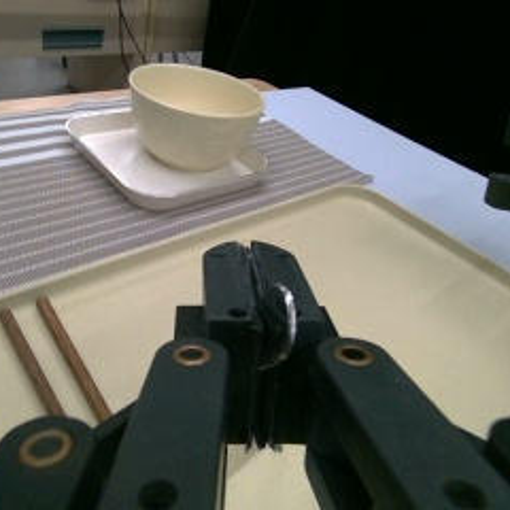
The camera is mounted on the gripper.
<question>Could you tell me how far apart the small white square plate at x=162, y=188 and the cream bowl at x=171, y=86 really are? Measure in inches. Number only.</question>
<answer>4.7</answer>
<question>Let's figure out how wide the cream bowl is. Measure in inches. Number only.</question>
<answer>4.0</answer>
